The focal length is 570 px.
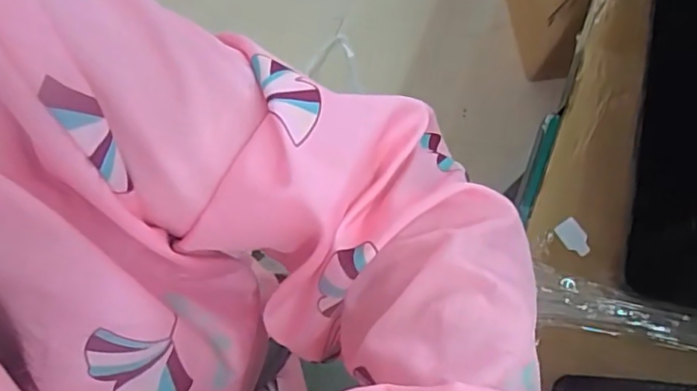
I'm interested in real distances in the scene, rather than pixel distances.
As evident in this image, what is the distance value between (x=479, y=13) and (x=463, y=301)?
4.424ft

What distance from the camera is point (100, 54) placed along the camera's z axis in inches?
6.75

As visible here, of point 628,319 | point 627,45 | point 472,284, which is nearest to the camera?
point 472,284

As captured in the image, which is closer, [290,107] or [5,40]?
[5,40]

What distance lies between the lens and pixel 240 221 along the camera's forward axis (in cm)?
20.4

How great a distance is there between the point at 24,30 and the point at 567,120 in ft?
1.29

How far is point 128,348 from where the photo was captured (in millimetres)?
190

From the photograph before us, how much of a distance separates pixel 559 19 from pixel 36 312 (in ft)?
4.06

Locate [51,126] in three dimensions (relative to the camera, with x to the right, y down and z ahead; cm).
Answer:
(-8.2, -1.9, 15.8)

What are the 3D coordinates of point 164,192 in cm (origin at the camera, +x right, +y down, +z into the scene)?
(-6.2, -0.1, 19.1)

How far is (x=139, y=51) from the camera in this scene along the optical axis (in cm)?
18.1

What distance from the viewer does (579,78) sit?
1.515ft

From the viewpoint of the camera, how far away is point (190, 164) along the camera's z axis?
19.1 cm

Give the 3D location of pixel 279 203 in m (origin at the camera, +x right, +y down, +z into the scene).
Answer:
(-0.023, 0.003, 0.191)

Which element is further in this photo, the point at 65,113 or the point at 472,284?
the point at 472,284

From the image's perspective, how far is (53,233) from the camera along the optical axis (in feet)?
0.53

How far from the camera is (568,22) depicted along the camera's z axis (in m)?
1.20

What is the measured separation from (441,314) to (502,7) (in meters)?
1.33

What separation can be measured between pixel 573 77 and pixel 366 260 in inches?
13.24

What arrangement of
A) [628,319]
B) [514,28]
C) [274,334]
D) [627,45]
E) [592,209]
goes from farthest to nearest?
[514,28], [627,45], [592,209], [628,319], [274,334]

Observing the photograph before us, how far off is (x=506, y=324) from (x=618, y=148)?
316 mm

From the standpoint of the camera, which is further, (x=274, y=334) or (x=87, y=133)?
(x=274, y=334)

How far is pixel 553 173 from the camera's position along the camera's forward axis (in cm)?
43.8
